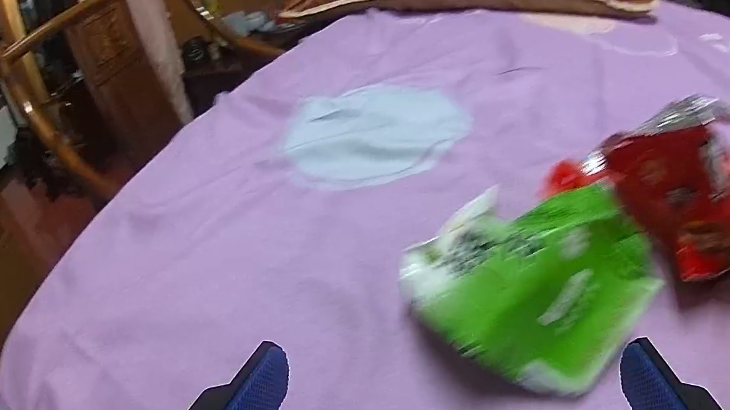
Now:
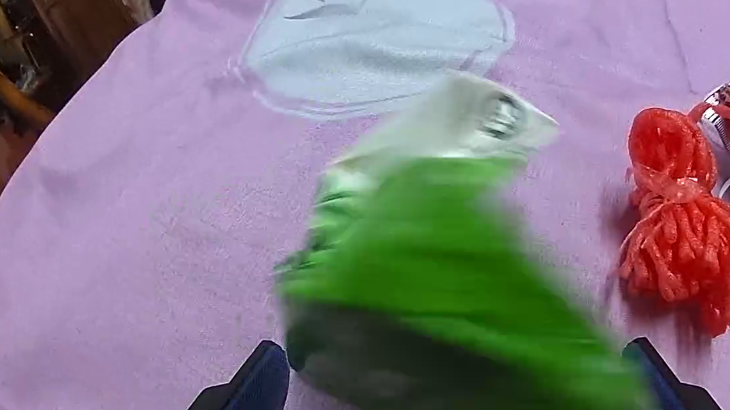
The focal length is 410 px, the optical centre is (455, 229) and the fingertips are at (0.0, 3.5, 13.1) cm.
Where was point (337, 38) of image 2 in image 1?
[346, 135]
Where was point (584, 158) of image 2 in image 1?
[501, 207]
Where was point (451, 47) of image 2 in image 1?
[422, 140]
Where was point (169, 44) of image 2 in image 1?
[224, 133]
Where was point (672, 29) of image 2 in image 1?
[602, 105]
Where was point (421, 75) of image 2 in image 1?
[400, 160]
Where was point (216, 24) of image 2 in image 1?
[259, 122]
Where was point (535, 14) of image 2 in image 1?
[487, 110]
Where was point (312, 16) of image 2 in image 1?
[329, 118]
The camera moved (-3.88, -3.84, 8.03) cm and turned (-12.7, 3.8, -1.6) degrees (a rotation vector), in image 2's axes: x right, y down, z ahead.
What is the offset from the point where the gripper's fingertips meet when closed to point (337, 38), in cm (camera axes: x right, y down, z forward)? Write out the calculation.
Same point in image 1: (346, 135)
Lens distortion: too large to triangulate
Depth ~ 19.4 cm
Right of the camera ~ -6.2 cm
Down from the camera ~ -10.2 cm
From the fingertips = (right, down, depth) - fingertips = (-6.2, -10.2, 19.4) - (0.0, 3.5, 13.1) = (-6.2, -13.7, 6.3) cm
Would closing now pinch that exact spot? no
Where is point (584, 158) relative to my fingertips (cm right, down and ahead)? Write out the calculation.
Same point in image 1: (501, 207)
Lens distortion: small
Corrected for the turn = (501, 207) rotated by (12.7, -3.8, 1.6) degrees = (477, 115)
Disparity in x = 477 - 584 = -107 px
Pixels from centre = 477 - 455 = 22 px
Depth = (focal length * move right - pixels from centre * move ahead) / disparity = (410 * (-3.88) - 22 * 8.03) / (-107) = (-1590.8 - 176.66) / (-107) = -1767.46 / (-107) = 16.5 cm
Right of the camera ~ 5.5 cm
Down from the camera ~ -3.0 cm
From the fingertips = (right, down, depth) - fingertips = (5.5, -3.0, 16.5) - (0.0, 3.5, 13.1) = (5.5, -6.5, 3.4) cm
Would closing now pinch that exact spot? no
